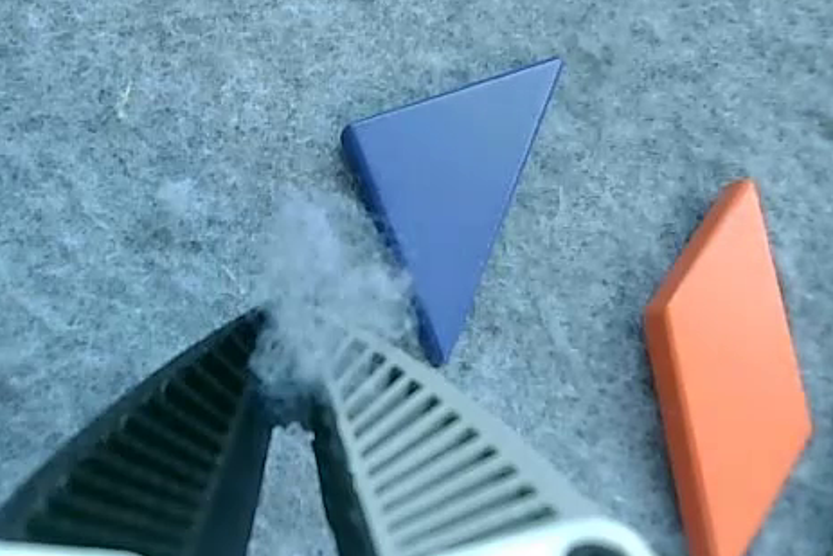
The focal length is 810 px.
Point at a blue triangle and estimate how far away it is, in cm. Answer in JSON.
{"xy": [438, 162], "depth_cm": 14.6}
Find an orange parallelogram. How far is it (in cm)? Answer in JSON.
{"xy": [725, 369], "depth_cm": 14.4}
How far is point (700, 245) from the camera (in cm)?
15.1
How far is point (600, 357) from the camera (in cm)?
15.0
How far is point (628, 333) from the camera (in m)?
0.152
